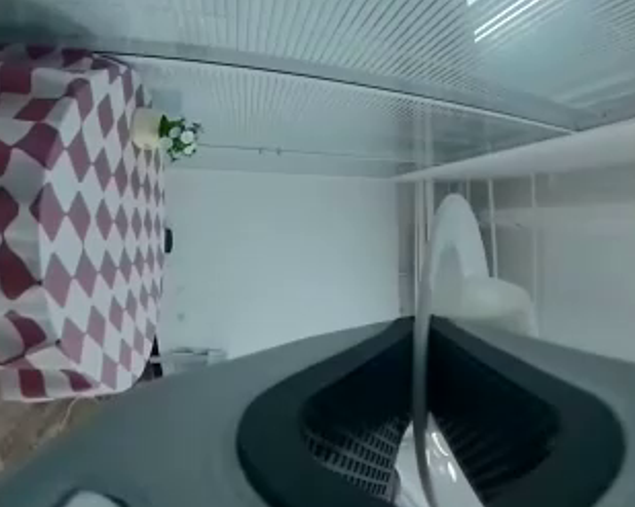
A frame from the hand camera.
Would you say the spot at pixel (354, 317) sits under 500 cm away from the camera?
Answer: yes
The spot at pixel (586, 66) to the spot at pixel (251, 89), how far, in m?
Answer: Approximately 0.996 m.
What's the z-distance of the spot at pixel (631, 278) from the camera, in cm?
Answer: 154.7 cm from the camera.
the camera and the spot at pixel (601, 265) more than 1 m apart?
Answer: yes
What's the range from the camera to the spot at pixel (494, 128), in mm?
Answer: That's 1132 mm.
